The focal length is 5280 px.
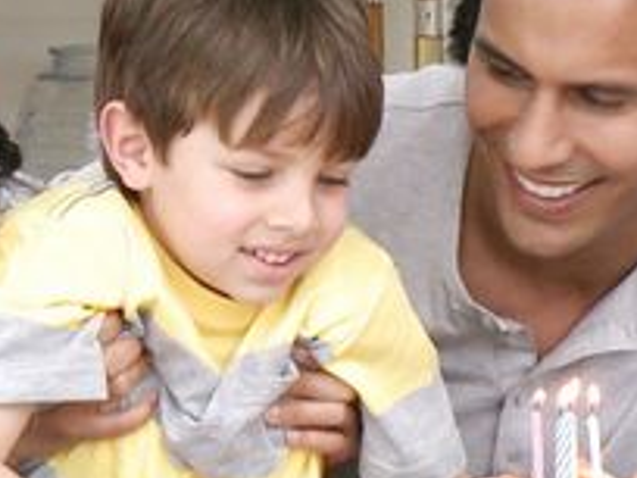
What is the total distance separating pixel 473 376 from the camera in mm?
3547

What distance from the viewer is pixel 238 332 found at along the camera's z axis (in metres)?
3.14

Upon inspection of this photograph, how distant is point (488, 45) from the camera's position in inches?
131

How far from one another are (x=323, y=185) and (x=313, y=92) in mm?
84

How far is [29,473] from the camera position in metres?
3.12

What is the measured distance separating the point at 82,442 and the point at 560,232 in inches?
16.7

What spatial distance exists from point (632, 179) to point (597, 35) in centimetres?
13

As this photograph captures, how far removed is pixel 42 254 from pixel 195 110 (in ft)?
0.40

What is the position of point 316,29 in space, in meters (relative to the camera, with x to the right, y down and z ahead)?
(0.00, -0.12, 3.05)

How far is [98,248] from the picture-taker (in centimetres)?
305

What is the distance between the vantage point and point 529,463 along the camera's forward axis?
11.6ft

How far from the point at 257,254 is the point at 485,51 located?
0.35 metres

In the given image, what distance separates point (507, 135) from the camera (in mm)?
3326

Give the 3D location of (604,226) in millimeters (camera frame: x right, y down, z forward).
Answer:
(186, -8, 3432)

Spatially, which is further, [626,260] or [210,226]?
[626,260]

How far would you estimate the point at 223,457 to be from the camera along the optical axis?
123 inches

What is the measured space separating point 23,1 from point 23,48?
0.05 metres

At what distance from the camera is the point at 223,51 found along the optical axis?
302 cm

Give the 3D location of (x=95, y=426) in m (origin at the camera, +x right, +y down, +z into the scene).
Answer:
(-0.13, 0.11, 3.08)
